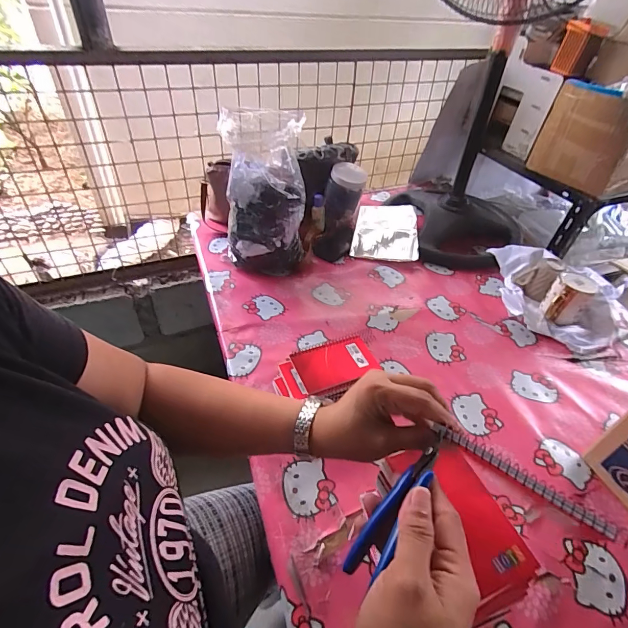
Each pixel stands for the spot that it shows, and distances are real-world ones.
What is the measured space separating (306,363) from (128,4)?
2088mm

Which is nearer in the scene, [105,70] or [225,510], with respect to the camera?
[225,510]

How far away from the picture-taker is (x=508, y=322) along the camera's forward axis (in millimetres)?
824

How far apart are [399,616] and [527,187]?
1.58 m

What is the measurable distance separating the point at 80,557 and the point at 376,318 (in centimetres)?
66.5

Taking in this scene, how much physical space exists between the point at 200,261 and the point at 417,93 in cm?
81.7

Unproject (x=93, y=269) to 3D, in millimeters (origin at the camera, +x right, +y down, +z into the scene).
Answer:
(-628, -127, 1079)

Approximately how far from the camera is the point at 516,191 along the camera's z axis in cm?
143.9

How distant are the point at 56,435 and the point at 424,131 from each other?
130.6 centimetres

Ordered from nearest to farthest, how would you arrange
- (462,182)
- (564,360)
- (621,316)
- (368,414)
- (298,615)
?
(368,414), (298,615), (564,360), (621,316), (462,182)

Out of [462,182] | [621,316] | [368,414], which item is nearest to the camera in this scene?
[368,414]

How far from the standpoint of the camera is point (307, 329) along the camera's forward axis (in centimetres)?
78.1

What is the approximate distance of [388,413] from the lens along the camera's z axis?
1.043 ft

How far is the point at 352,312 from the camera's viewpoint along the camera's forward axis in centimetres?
83.1

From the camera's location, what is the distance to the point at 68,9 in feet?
5.36

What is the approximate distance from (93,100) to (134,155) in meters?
0.14

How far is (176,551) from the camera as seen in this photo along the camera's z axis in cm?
27.1

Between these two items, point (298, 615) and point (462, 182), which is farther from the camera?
point (462, 182)

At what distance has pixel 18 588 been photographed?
182 millimetres

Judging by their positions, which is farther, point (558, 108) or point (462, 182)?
point (462, 182)

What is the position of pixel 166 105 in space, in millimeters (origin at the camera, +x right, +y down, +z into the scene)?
(-345, -489, 888)

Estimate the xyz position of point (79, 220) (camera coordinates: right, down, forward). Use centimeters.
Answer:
(-61.5, -24.4, 99.4)

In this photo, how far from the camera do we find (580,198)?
96.6cm
